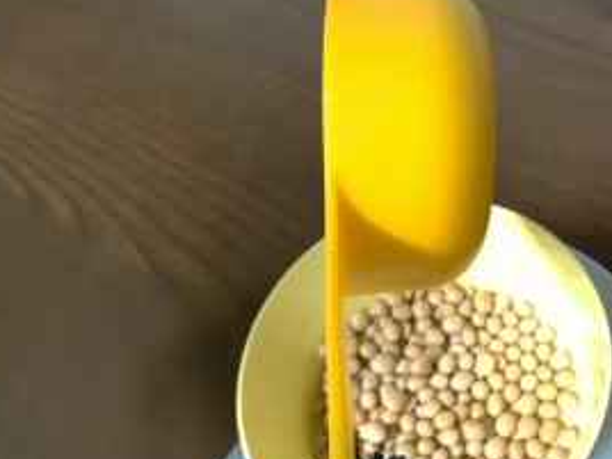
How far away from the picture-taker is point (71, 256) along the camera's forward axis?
44.0cm

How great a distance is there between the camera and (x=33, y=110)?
53.7 centimetres

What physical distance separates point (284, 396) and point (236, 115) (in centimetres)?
22.9

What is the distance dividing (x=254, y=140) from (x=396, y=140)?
0.311 metres

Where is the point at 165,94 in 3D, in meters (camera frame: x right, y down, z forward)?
(-0.089, -0.086, 0.485)

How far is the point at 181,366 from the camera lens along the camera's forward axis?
0.366 m

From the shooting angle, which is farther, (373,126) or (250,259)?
(250,259)

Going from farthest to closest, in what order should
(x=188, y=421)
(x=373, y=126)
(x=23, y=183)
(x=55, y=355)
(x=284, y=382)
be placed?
(x=23, y=183)
(x=55, y=355)
(x=188, y=421)
(x=284, y=382)
(x=373, y=126)

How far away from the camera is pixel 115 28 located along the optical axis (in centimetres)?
54.9

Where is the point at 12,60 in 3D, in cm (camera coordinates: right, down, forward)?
(-22.6, -12.9, 58.7)

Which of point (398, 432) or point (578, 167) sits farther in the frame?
point (578, 167)

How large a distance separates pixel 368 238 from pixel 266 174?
0.289m

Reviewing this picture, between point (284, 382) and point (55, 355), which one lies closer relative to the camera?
point (284, 382)

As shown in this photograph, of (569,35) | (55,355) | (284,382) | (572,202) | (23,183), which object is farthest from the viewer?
(23,183)

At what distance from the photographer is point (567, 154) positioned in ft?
1.111

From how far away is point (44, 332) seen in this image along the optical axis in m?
0.418

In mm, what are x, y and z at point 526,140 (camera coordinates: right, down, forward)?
(105, -42, 352)

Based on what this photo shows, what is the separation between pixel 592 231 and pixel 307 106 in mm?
180

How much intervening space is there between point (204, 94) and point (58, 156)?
0.110 meters

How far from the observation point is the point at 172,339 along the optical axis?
37.7cm

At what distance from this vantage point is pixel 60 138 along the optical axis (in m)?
0.507

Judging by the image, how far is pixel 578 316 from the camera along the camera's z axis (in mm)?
218

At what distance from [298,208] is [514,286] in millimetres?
158
